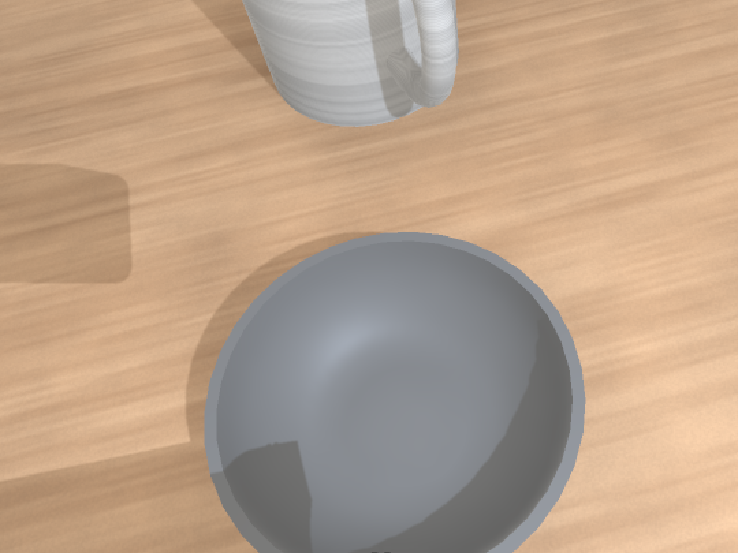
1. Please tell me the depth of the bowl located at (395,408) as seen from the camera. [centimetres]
18.8 cm
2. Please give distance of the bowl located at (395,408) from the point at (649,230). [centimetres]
10.0 cm
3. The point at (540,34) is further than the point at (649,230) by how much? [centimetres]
5.2 cm
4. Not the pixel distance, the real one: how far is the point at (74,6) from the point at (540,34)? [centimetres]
20.2 cm
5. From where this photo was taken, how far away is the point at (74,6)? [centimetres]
31.0 cm
